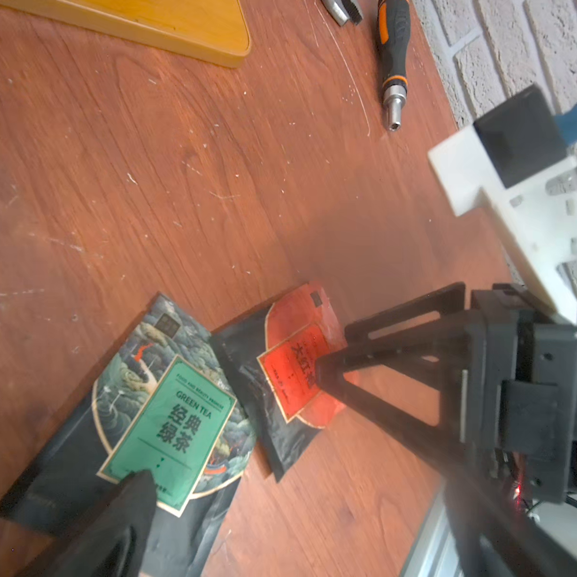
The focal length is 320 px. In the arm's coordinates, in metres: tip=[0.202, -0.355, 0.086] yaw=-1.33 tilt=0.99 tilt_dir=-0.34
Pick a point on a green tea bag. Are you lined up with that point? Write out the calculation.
Green tea bag: pixel (169, 424)
Where the gripper would land, going straight down: (201, 454)
Gap right in the image: about -0.016 m
Gap up in the image: about 0.013 m
Image right, in the arm's axes = (cos(yaw), sin(yaw)) = (cos(-1.33), sin(-1.33)) = (0.238, -0.971)
Image up, in the arm's axes = (-sin(yaw), cos(yaw)) = (0.971, 0.238)
Move = gap right * image right + gap up * image up = -0.016 * (0.238, -0.971) + 0.013 * (0.971, 0.238) = (0.009, 0.019) m
Target = tip + move = (0.202, -0.355) + (0.009, 0.019) = (0.211, -0.336) m
Length of the move = sqrt(0.009^2 + 0.019^2) = 0.021 m
Lined up (within 0.02 m)? 0.021 >= 0.02, so no
